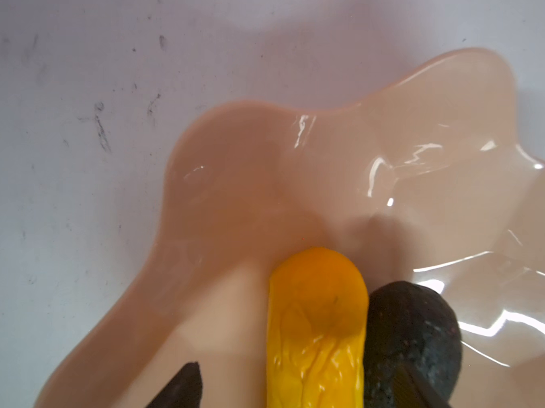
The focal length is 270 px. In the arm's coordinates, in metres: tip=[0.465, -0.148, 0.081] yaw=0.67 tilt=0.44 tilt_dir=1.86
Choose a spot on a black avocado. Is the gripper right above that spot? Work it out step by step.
Black avocado: at (410, 324)
Spot straight below the gripper: (283, 358)
Offset right in the image ≈ 0.058 m
Offset up in the image ≈ 0.009 m
Image right, in the arm's axes = (cos(yaw), sin(yaw)) = (cos(0.67), sin(0.67)) = (0.784, 0.621)
Image up, in the arm's axes = (-sin(yaw), cos(yaw)) = (-0.621, 0.784)
Move = offset right × image right + offset up × image up = 0.058 × (0.784, 0.621) + 0.009 × (-0.621, 0.784) = (0.040, 0.043) m
Target = tip + move = (0.465, -0.148) + (0.040, 0.043) = (0.505, -0.105) m
Length of the move = √(0.040² + 0.043²) = 0.059 m
Lined up (within 0.02 m)? 0.059 ≥ 0.02, so no
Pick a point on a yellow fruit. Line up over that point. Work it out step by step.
Yellow fruit: at (316, 345)
Spot straight below the gripper: (283, 358)
Offset right in the image ≈ 0.014 m
Offset up in the image ≈ 0.006 m
Image right, in the arm's axes = (cos(yaw), sin(yaw)) = (cos(0.67), sin(0.67)) = (0.784, 0.621)
Image up, in the arm's axes = (-sin(yaw), cos(yaw)) = (-0.621, 0.784)
Move = offset right × image right + offset up × image up = 0.014 × (0.784, 0.621) + 0.006 × (-0.621, 0.784) = (0.007, 0.013) m
Target = tip + move = (0.465, -0.148) + (0.007, 0.013) = (0.472, -0.135) m
Length of the move = √(0.007² + 0.013²) = 0.015 m
Already lined up (within 0.02 m)? 0.015 < 0.02, so yes
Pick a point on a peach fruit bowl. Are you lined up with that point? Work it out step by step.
Peach fruit bowl: at (448, 158)
Spot straight below the gripper: (283, 358)
Offset right in the image ≈ 0.080 m
Offset up in the image ≈ 0.080 m
Image right, in the arm's axes = (cos(yaw), sin(yaw)) = (cos(0.67), sin(0.67)) = (0.784, 0.621)
Image up, in the arm's axes = (-sin(yaw), cos(yaw)) = (-0.621, 0.784)
Move = offset right × image right + offset up × image up = 0.080 × (0.784, 0.621) + 0.080 × (-0.621, 0.784) = (0.013, 0.112) m
Target = tip + move = (0.465, -0.148) + (0.013, 0.112) = (0.478, -0.036) m
Length of the move = √(0.013² + 0.112²) = 0.113 m
Lined up (within 0.02 m)? 0.113 ≥ 0.02, so no
